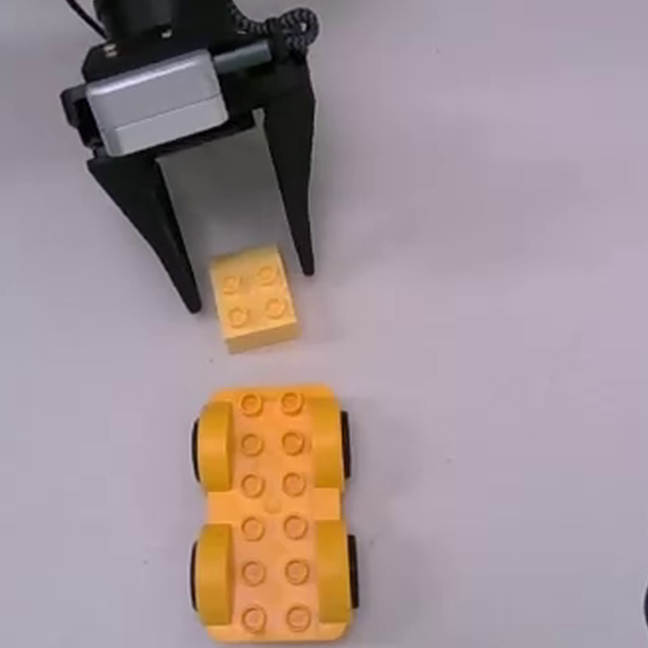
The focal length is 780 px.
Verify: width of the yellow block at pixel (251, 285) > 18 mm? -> yes
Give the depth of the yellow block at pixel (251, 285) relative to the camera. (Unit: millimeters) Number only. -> 333
